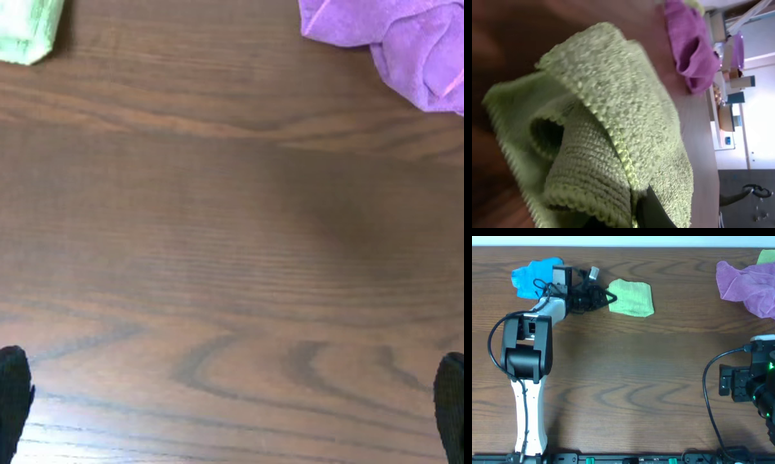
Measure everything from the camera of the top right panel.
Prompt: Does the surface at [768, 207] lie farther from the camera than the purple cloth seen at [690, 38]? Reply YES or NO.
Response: YES

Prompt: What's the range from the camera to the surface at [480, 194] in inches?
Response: 3 in

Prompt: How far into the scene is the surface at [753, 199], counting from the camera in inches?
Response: 122 in

